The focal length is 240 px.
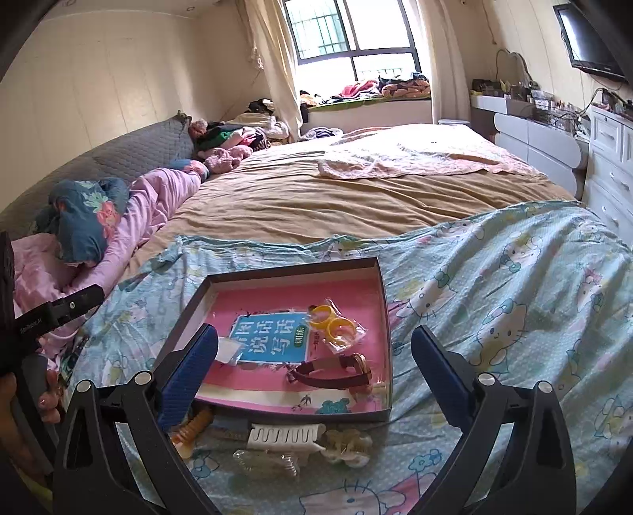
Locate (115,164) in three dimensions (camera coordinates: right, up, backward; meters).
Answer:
(-1.341, 0.647, -1.131)

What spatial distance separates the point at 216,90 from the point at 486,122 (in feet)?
10.00

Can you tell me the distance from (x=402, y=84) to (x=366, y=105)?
485 mm

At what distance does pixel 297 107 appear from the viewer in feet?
7.16

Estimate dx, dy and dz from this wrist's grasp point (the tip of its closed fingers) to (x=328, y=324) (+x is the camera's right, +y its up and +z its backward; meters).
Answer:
(0.016, -0.043, -0.162)

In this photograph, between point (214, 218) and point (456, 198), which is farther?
point (214, 218)

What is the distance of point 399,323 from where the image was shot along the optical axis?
282 millimetres

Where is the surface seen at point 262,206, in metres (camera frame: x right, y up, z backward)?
(-0.159, 0.166, -0.726)

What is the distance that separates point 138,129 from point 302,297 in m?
2.16

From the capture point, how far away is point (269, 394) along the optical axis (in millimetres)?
245

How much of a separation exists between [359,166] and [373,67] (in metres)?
2.85

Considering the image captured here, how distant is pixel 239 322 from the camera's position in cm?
35.1

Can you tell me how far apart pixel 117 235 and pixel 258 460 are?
0.81 meters

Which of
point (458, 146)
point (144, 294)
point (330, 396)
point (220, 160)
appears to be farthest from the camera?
point (220, 160)

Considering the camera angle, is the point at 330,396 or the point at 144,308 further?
the point at 144,308

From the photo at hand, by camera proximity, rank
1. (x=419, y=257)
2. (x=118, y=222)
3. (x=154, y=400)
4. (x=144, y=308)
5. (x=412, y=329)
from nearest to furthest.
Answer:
(x=154, y=400) → (x=412, y=329) → (x=419, y=257) → (x=144, y=308) → (x=118, y=222)

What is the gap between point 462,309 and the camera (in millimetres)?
261

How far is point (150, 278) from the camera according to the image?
54.7 centimetres

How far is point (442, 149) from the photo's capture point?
83.8 cm

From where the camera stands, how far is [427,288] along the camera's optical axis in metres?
0.30

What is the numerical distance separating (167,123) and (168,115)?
0.683ft

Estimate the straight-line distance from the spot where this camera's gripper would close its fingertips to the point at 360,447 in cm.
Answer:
13.8

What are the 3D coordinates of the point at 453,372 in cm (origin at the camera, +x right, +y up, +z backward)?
(5.2, -4.2, -7.2)

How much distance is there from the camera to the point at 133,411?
1.88 inches

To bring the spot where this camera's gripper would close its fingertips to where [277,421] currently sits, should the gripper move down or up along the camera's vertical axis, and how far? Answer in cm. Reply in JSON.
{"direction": "down", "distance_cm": 11.6}

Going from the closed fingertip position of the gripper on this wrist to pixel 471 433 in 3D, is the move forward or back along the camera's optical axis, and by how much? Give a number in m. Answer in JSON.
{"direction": "back", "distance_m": 0.087}

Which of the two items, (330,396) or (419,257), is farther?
(419,257)
